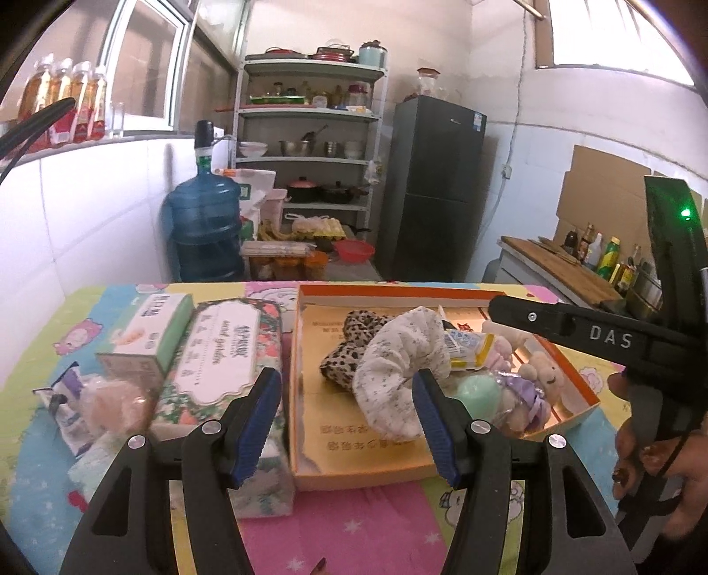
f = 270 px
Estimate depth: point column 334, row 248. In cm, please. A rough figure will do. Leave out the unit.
128
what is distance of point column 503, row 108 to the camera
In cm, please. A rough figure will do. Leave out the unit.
144
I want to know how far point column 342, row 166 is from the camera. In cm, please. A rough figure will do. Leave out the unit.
199
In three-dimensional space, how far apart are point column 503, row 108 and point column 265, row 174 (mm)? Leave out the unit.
1834
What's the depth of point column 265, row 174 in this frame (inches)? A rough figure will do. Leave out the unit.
44
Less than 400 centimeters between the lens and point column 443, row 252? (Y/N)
Y
